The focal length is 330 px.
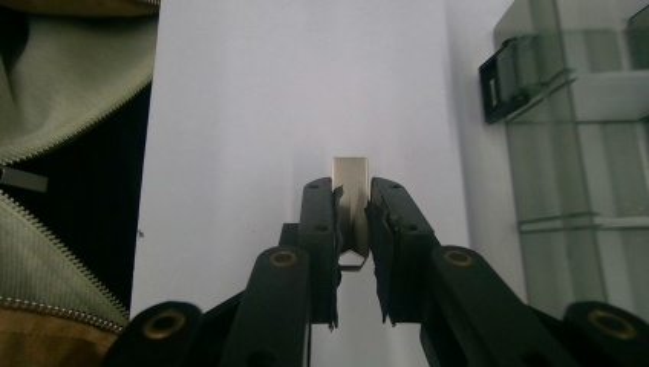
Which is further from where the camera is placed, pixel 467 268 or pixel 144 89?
pixel 144 89

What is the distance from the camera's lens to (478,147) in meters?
0.147

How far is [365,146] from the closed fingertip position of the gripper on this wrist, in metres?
0.042

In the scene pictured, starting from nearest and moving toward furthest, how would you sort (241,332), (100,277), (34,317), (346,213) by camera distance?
(241,332) < (346,213) < (34,317) < (100,277)

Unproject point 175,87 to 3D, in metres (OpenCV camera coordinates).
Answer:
(-0.067, -0.043, 0.150)

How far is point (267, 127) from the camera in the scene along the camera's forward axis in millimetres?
148

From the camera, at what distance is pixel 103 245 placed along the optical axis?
0.168 m

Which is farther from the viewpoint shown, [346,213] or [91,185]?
[91,185]

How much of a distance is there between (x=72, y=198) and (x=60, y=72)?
8.1 centimetres

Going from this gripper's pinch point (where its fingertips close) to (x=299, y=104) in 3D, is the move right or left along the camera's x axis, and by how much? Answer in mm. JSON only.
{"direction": "left", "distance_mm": 20}

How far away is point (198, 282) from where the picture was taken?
13.3 centimetres

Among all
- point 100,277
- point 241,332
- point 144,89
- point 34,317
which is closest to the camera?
point 241,332

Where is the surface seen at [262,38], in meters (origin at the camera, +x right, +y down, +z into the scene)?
(-0.029, -0.068, 0.157)

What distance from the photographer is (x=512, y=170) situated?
0.474 ft

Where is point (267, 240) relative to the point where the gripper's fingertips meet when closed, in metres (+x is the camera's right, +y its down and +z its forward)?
(-0.032, 0.017, 0.025)

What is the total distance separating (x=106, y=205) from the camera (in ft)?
0.574

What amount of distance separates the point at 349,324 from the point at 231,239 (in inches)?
2.33

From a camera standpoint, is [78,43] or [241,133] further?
[78,43]

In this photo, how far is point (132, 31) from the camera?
23.2cm

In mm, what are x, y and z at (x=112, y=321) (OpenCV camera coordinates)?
(-100, 66, 156)

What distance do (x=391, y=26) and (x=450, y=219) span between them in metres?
0.095

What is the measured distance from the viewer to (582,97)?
12.3 cm

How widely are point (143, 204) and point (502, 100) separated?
152 millimetres

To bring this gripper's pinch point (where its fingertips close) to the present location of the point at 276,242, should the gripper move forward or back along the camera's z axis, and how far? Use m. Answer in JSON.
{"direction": "forward", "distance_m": 0.027}

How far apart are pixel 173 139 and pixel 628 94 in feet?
0.590

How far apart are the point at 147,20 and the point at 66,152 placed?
12.2cm

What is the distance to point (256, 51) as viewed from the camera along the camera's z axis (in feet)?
0.510
